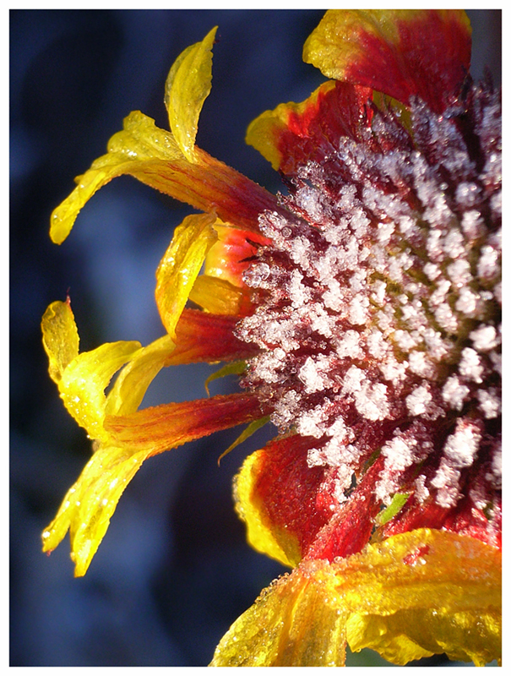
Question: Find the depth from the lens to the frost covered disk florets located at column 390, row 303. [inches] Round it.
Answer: 2 in

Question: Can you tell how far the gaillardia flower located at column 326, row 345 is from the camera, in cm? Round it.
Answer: 5 cm

